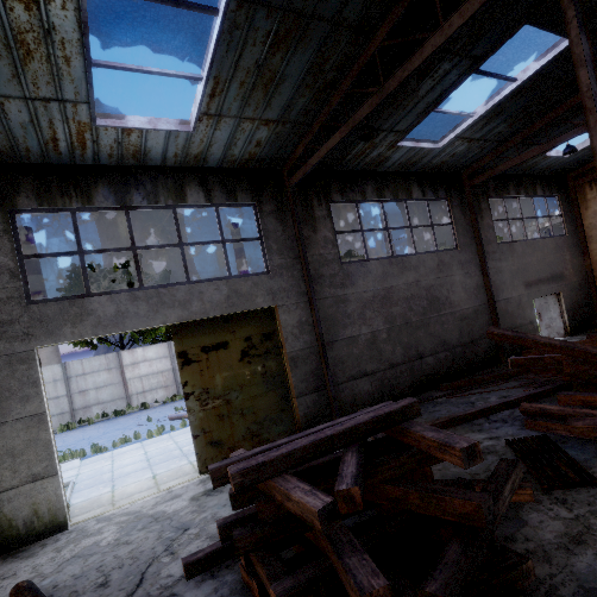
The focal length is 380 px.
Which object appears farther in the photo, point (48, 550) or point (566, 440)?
point (48, 550)

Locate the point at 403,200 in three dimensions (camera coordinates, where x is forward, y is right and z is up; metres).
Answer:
(13.65, 3.88, 3.54)

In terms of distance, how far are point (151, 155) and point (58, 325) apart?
4.46 meters

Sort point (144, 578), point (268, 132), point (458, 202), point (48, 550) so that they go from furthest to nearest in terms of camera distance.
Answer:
point (458, 202) → point (268, 132) → point (48, 550) → point (144, 578)

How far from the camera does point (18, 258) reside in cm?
867

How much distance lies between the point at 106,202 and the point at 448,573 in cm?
977

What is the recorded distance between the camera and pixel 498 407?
9300 mm

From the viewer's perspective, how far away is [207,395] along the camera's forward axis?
1001cm

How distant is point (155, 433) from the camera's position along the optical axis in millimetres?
15506

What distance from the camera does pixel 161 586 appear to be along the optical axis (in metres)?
5.52

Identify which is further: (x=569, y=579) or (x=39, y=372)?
(x=39, y=372)

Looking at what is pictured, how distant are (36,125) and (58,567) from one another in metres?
8.10

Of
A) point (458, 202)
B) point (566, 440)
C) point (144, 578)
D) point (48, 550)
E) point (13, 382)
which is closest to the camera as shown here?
point (144, 578)

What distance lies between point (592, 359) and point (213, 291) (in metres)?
8.68

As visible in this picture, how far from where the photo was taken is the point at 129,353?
2472 centimetres

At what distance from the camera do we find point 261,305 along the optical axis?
423 inches

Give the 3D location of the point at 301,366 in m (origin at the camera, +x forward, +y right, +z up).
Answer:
(11.00, 0.14, -2.00)

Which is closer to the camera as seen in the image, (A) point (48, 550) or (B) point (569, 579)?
(B) point (569, 579)

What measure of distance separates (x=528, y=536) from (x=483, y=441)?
3.32 metres

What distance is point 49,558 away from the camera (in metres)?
7.21

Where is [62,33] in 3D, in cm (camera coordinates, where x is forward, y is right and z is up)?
(617, -351, 397)

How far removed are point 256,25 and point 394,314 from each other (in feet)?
29.1

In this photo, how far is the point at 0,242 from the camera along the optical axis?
8.53 meters
